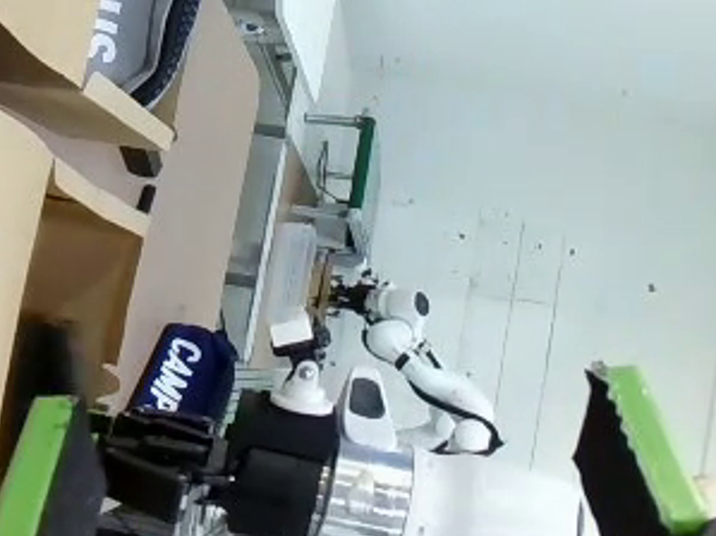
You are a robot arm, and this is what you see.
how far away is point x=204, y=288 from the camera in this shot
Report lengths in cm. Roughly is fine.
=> 112cm
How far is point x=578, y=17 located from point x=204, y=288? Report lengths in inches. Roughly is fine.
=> 100in
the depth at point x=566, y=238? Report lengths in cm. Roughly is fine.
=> 369cm
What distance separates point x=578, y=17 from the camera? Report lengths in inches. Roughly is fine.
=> 126in
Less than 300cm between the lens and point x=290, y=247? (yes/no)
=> Yes
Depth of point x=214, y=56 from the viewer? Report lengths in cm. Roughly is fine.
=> 99cm
